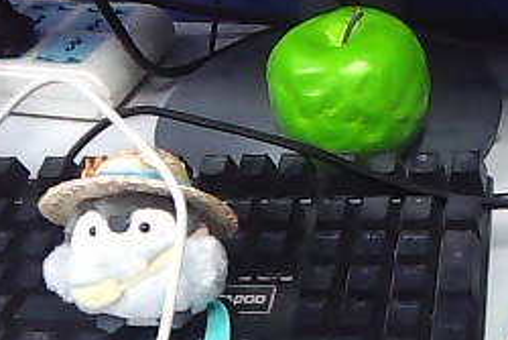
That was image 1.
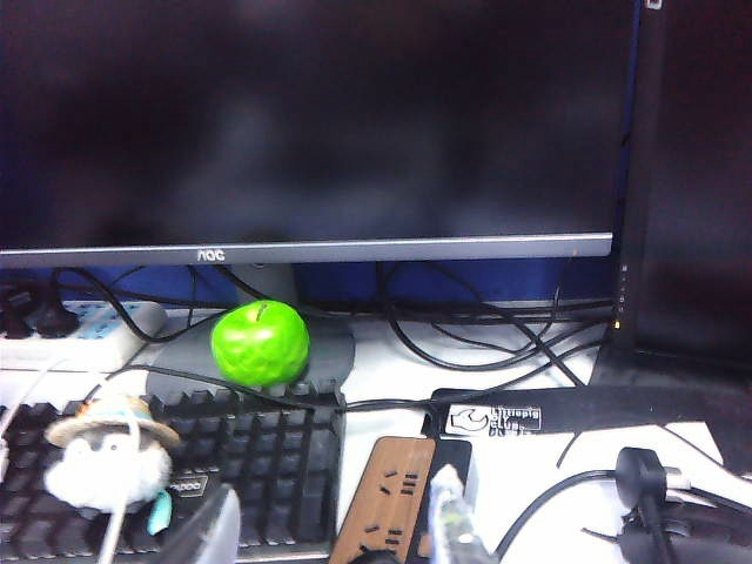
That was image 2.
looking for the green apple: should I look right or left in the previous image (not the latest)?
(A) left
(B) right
B
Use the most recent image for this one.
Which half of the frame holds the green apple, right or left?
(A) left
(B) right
A
